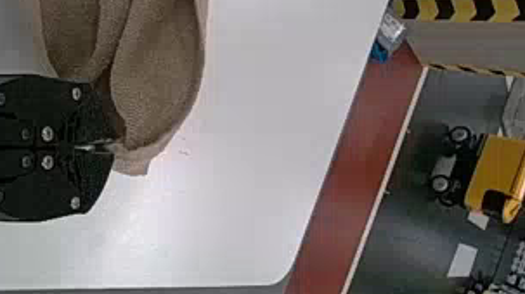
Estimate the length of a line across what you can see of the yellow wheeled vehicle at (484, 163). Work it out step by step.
Actual size: about 74.2 cm
Edges: (471, 210), (493, 135)
Apparent size = sqrt((493 - 471)^2 + (210 - 135)^2) = 78 px
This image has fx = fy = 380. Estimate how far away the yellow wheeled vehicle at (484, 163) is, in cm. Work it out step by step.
Depth = focal length * actual size / apparent size = 380 * 74.2 / 78 = 361.5 cm
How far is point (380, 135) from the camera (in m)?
2.638
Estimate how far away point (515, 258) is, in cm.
1241.9
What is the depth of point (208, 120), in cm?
37.6
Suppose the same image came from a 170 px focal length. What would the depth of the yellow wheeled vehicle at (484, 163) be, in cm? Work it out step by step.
Depth = focal length * actual size / apparent size = 170 * 74.2 / 78 = 161.7 cm
